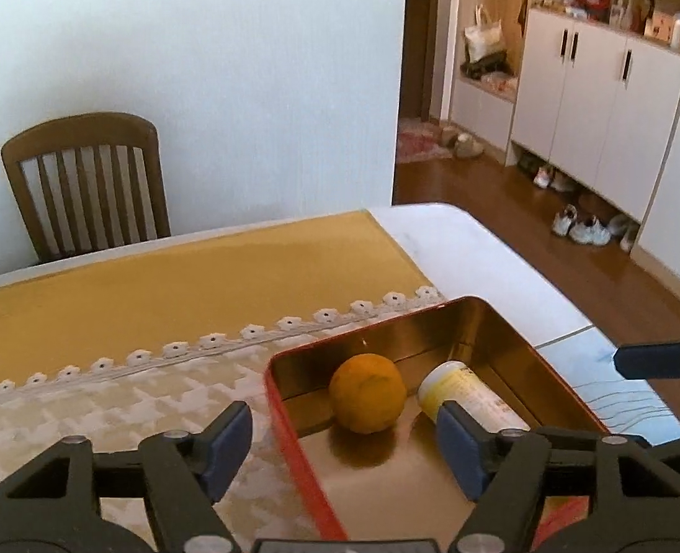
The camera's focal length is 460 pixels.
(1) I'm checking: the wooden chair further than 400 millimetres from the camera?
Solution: Yes
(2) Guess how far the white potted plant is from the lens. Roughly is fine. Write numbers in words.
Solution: Not in this picture
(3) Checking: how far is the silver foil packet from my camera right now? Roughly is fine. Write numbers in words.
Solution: Not in frame
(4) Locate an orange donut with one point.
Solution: Can't see any orange donut
